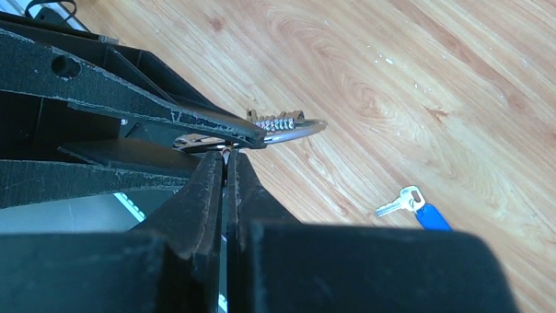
- How should the gripper move laterally to back off from the silver key seen at (x=410, y=200): to the right or to the left? Format: JSON
- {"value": "left"}
- If the gripper travels 3 inches the way it's pointing, do its fingertips pass the point level with the silver key seen at (x=410, y=200)? Format: JSON
- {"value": false}
